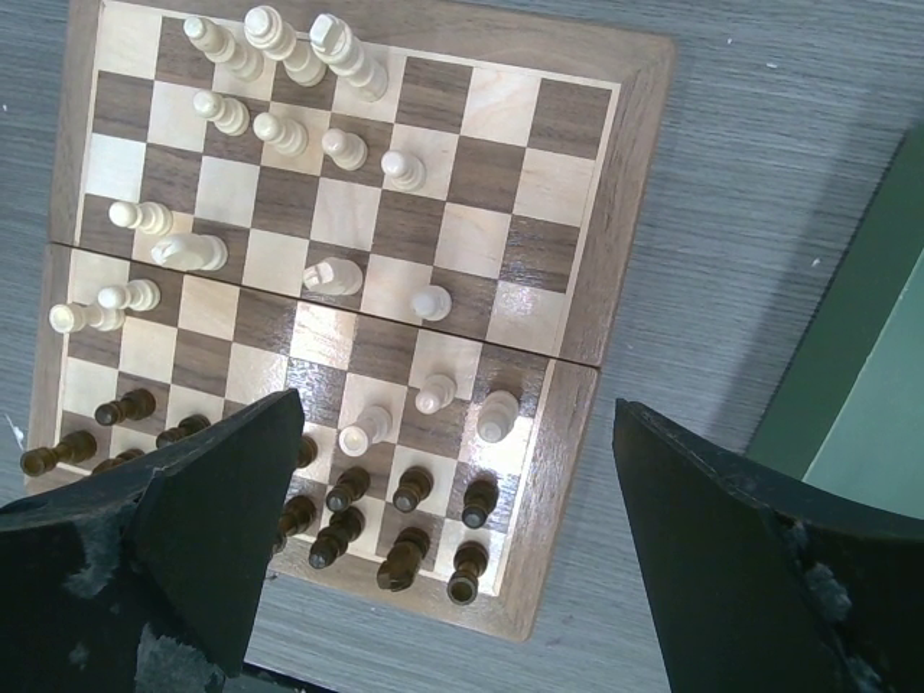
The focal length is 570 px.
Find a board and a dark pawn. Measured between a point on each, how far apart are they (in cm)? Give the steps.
Board: at (534, 137), depth ~ 24.6 cm
Dark pawn: at (75, 448), depth ~ 28.9 cm
Offset across the image ~ 27.3 cm
Depth offset = 28.9 - 24.6 = 4.3 cm
Distance = sqrt(offset across the image**2 + depth offset**2) = sqrt(27.3**2 + 4.3**2) = 27.6 cm
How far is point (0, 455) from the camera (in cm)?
34.0
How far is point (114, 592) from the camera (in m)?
0.072
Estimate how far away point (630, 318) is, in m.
0.273
